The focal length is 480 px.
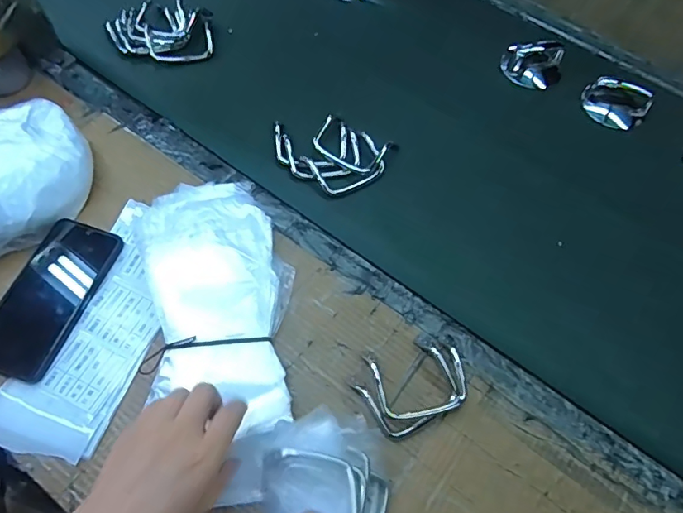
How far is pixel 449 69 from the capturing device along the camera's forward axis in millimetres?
724

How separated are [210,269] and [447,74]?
471 millimetres

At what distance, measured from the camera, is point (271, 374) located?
0.451 m

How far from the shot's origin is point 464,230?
24.42 inches

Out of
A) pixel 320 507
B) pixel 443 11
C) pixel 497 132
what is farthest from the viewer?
pixel 443 11

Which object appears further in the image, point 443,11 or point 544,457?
point 443,11

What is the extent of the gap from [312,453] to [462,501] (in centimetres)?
15.6

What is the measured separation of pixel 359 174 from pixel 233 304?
227 mm

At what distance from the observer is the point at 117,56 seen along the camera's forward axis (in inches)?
26.12

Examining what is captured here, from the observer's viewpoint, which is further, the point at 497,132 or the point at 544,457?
the point at 497,132

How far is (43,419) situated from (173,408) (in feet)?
0.548

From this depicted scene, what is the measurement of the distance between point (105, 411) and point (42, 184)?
243 mm

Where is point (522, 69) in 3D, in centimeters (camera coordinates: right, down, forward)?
(26.2, -27.1, 70.0)

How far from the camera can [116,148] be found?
0.586 metres

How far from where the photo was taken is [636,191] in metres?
0.623

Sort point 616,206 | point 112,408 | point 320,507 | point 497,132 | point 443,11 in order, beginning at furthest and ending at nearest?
point 443,11 → point 497,132 → point 616,206 → point 112,408 → point 320,507

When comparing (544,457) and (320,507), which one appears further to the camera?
(544,457)

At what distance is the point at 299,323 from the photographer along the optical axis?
0.504m

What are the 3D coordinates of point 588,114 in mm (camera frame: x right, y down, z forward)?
(352, -202, 690)

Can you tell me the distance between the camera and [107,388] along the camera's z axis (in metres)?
0.458

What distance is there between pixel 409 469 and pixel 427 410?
2.16 inches

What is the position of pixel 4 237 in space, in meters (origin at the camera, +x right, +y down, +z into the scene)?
(-0.343, -0.019, 0.493)

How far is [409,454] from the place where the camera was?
0.447 m
